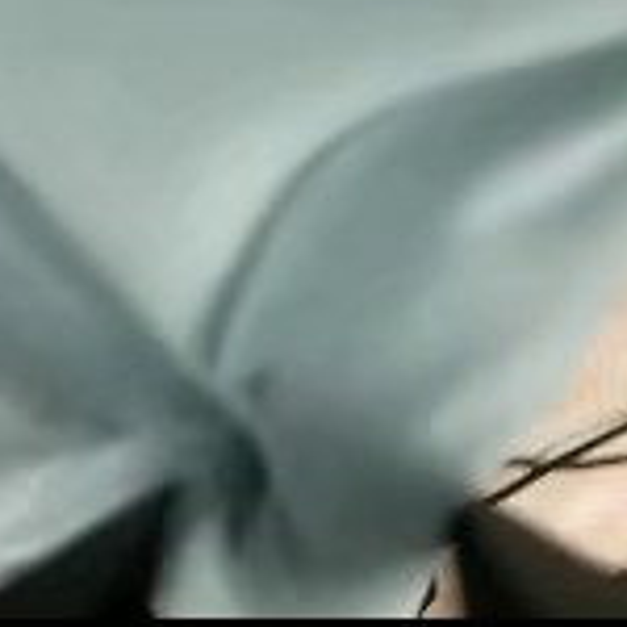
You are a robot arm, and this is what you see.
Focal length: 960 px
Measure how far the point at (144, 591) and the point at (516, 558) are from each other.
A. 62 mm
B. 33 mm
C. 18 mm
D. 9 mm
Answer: A.
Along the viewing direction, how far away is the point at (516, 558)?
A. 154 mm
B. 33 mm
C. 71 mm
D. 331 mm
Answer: A.
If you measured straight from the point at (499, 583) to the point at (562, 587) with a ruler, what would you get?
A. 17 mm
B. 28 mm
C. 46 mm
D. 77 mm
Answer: A.
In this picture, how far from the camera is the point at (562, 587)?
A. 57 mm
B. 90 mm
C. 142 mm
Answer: C.
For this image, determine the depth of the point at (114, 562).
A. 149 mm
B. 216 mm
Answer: A.
